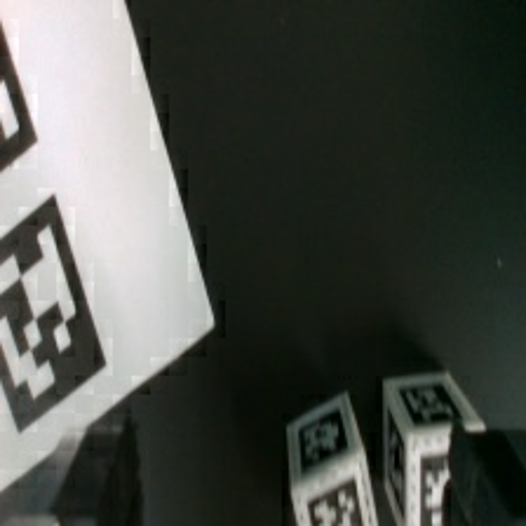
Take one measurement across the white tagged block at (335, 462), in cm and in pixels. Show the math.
Physical size ~ 3.1 cm
Edge pixels: (289, 471), (366, 457)
Size in pixels = sqrt((366 - 289)**2 + (471 - 457)**2) = 78 px
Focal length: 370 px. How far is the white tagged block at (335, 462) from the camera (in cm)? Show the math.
Distance = focal length * physical size / size in pixels = 370 * 3.1 / 78 = 14.7 cm
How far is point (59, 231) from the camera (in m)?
0.166
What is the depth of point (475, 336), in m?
0.173
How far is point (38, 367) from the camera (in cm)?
17.4
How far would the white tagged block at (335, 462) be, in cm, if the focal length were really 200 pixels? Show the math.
Distance = focal length * physical size / size in pixels = 200 * 3.1 / 78 = 7.9 cm
